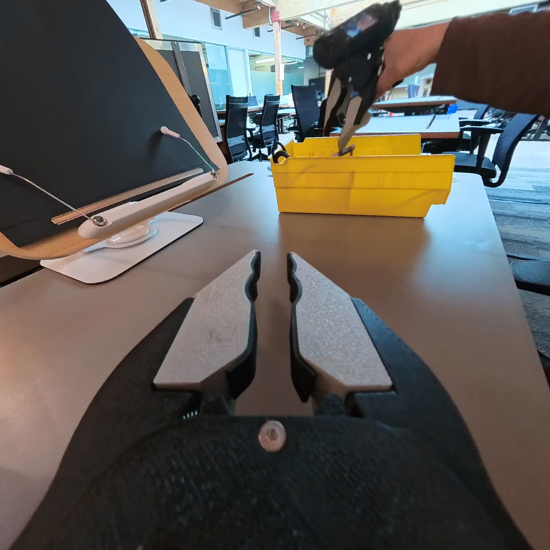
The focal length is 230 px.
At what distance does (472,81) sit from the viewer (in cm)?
33.0

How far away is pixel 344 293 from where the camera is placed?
3.83 inches

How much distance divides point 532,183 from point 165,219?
3890 mm

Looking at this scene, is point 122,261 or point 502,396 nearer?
point 502,396

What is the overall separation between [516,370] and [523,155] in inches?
205.73

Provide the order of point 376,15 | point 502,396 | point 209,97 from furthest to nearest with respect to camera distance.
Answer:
point 209,97, point 376,15, point 502,396

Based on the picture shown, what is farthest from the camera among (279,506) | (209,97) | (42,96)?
(209,97)

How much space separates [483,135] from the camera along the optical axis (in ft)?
4.857

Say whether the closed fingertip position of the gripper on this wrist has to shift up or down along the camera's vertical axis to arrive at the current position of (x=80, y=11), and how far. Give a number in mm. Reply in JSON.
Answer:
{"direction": "up", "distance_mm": 324}

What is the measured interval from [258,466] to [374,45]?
49.0 cm

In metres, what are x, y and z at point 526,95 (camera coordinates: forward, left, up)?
(0.303, -0.330, 0.236)

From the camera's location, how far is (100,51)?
0.301 m

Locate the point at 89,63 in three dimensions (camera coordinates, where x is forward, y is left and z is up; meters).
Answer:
(0.287, 0.231, 0.263)

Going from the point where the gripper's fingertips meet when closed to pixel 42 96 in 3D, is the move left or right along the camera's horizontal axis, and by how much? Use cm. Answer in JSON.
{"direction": "left", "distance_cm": 24.5}

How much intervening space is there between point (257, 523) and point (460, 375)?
0.209 metres

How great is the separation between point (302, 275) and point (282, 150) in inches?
15.32

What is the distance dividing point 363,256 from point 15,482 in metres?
0.372

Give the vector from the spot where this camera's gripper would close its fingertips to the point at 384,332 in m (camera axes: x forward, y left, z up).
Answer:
(-0.073, -0.038, -0.034)

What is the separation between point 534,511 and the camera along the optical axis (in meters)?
0.121

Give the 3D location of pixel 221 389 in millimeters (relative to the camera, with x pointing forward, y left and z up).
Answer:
(67, 16, -33)

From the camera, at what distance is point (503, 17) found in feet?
0.955

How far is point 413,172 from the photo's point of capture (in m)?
0.355

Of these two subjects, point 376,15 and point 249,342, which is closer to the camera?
point 249,342

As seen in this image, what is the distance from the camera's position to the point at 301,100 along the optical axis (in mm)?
1959

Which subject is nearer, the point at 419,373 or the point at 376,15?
the point at 419,373

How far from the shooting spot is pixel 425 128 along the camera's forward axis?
1.455 meters

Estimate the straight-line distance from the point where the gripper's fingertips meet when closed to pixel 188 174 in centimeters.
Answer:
28.0
